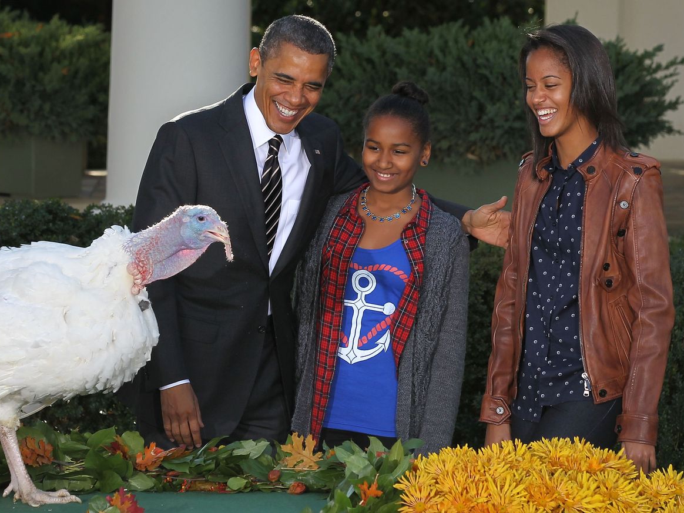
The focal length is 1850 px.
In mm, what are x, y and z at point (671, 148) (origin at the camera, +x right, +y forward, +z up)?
(5136, 28838, 1677)

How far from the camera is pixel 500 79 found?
15.2m

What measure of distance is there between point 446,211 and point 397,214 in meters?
0.37

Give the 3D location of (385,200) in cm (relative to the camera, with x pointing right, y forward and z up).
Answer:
(18, 754, 23)

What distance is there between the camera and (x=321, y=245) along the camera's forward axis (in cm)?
745

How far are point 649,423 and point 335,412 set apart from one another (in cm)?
184

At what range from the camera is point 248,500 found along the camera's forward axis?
206 inches

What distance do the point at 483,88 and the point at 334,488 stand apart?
10602 millimetres

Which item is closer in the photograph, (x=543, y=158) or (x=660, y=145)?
(x=543, y=158)

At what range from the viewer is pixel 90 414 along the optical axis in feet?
35.8

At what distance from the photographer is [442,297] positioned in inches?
280

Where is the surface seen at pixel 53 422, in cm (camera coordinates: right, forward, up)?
(-169, 1082, -97)

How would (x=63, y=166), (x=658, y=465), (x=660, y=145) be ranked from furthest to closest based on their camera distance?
1. (x=660, y=145)
2. (x=63, y=166)
3. (x=658, y=465)

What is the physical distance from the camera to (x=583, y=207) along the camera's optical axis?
238 inches

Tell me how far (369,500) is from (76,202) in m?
16.9

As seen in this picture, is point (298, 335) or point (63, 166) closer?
point (298, 335)

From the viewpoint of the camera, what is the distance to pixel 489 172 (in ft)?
54.2

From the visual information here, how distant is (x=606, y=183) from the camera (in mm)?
6017

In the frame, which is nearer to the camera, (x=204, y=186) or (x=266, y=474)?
(x=266, y=474)

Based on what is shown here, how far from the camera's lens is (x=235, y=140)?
6.93m

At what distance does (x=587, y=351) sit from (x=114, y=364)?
173cm

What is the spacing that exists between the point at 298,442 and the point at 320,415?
152cm

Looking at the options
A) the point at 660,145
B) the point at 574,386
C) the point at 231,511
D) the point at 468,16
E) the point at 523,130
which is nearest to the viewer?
the point at 231,511
